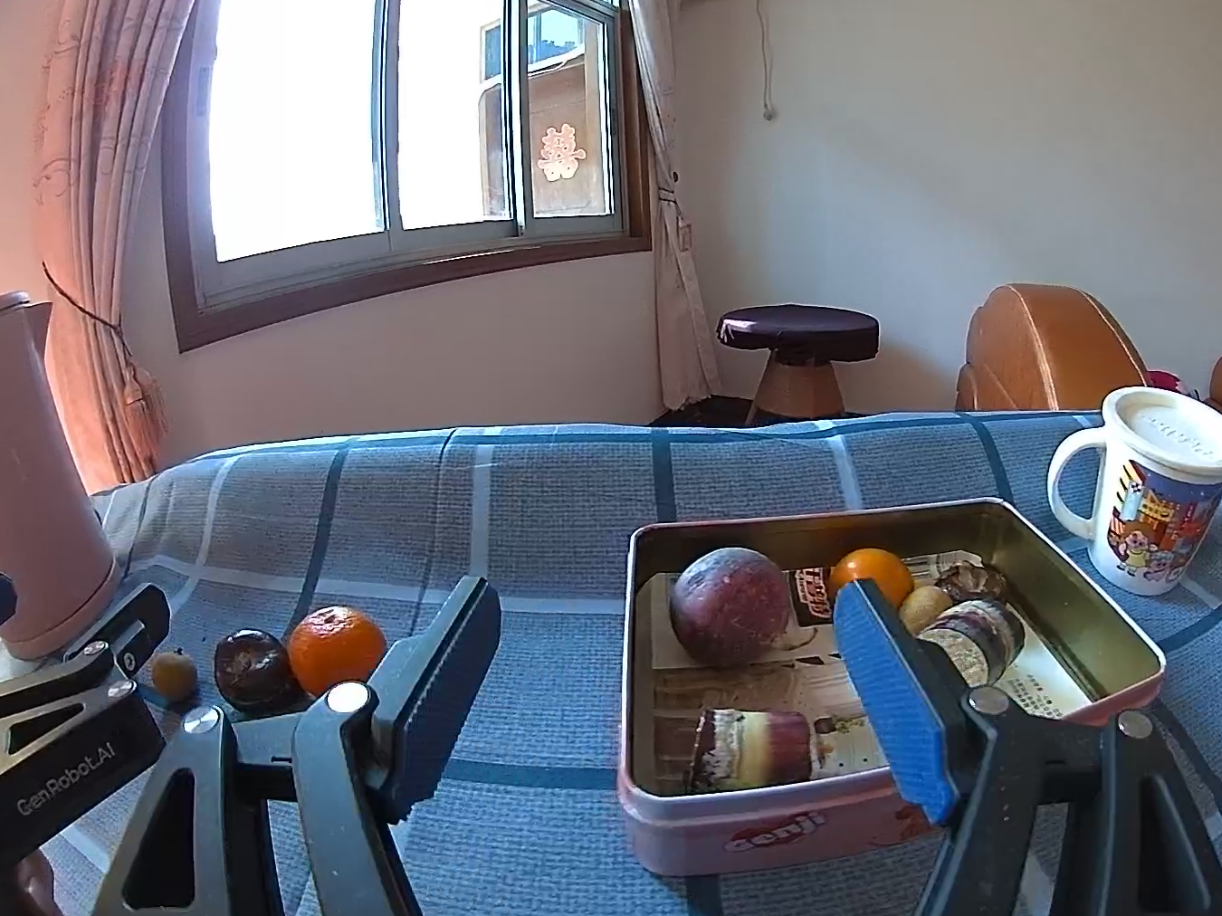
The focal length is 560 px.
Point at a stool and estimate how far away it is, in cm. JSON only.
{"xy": [798, 358], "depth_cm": 194.2}
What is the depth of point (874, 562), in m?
0.243
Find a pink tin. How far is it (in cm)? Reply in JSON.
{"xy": [892, 810], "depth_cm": 12.7}
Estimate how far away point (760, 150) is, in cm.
220.7
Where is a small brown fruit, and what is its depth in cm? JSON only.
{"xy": [926, 606], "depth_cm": 22.0}
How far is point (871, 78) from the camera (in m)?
1.875
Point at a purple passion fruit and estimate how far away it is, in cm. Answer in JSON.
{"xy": [729, 619], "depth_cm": 20.9}
